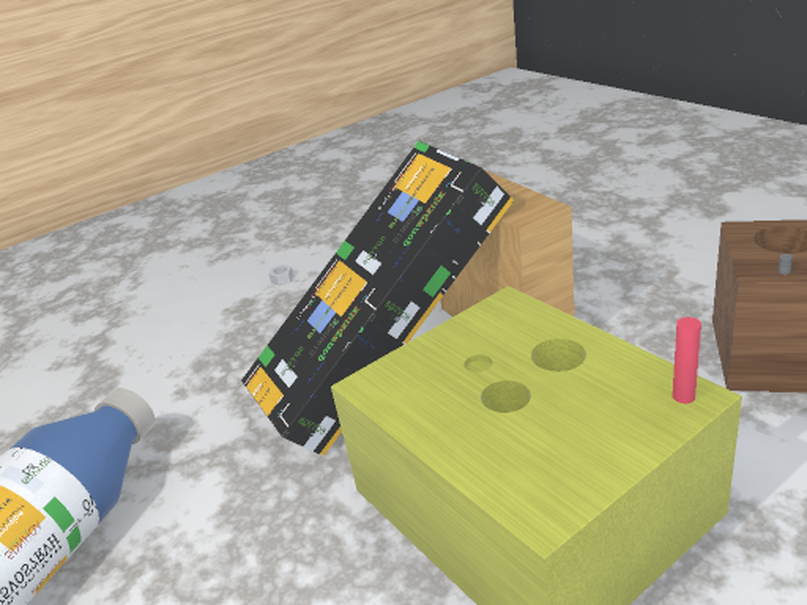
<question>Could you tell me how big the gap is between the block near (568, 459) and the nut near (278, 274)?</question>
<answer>218 mm.</answer>
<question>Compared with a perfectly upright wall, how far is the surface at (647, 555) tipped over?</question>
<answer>0 deg.</answer>
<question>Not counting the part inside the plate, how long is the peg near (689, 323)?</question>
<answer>36 mm.</answer>
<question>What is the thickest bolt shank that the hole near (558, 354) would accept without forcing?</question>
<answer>25 mm.</answer>
